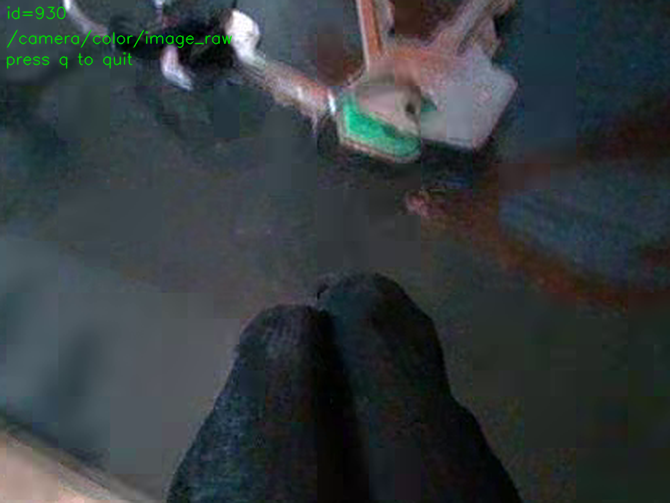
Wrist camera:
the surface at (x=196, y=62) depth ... 0.15m
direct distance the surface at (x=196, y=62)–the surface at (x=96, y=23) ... 0.04m
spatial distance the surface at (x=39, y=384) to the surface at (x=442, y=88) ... 0.10m
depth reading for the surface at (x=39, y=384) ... 0.13m
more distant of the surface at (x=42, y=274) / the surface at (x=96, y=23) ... the surface at (x=96, y=23)
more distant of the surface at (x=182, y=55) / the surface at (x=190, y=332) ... the surface at (x=182, y=55)
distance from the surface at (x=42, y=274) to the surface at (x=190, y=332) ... 0.04m
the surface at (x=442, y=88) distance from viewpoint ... 0.13m
